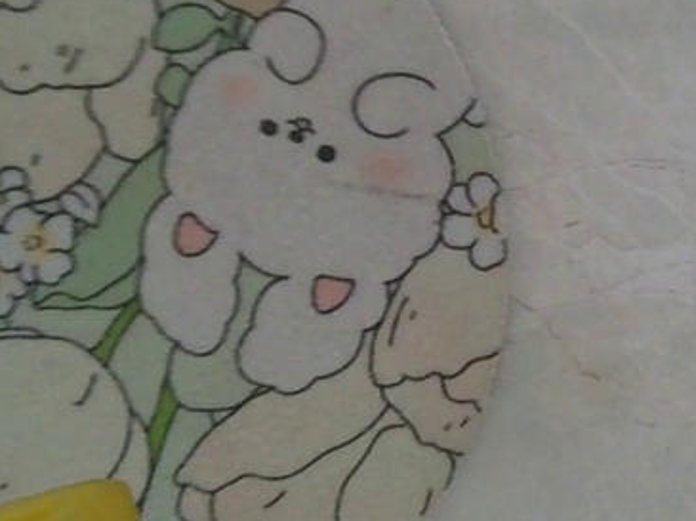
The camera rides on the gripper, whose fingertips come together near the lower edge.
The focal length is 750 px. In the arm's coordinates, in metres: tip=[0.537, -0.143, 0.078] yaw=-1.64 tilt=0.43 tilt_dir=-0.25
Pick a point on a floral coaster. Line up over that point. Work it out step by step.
Floral coaster: at (174, 222)
Spot straight below the gripper: (427, 411)
Gap right in the image ≈ -0.047 m
Gap up in the image ≈ 0.036 m
Image right, in the arm's axes = (cos(yaw), sin(yaw)) = (cos(-1.64), sin(-1.64)) = (-0.069, -0.998)
Image up, in the arm's axes = (-sin(yaw), cos(yaw)) = (0.998, -0.069)
Move = gap right * image right + gap up * image up = -0.047 * (-0.069, -0.998) + 0.036 * (0.998, -0.069) = (0.039, 0.044) m
Goal = tip + move = (0.537, -0.143) + (0.039, 0.044) = (0.576, -0.099) m
Length of the move = sqrt(0.039^2 + 0.044^2) = 0.059 m
Lined up before the move (within 0.02 m)? 0.059 >= 0.02, so no
